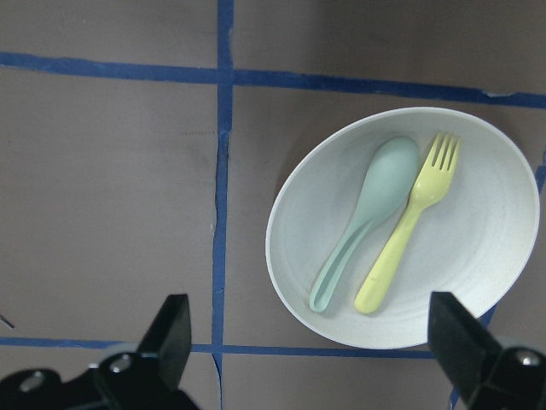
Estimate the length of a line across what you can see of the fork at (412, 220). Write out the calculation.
Physical size ≈ 15.2 cm
Edge pixels: (367, 312), (455, 137)
Size in the image = √((455 - 367)² + (312 - 137)²) = 196 px
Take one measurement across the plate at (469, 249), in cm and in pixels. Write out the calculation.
Physical size ≈ 19.3 cm
Edge pixels: (274, 288), (528, 164)
Size in the image = √((528 - 274)² + (288 - 164)²) = 283 px
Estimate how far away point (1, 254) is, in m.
0.306
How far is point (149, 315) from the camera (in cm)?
33.7
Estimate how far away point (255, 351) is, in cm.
36.0
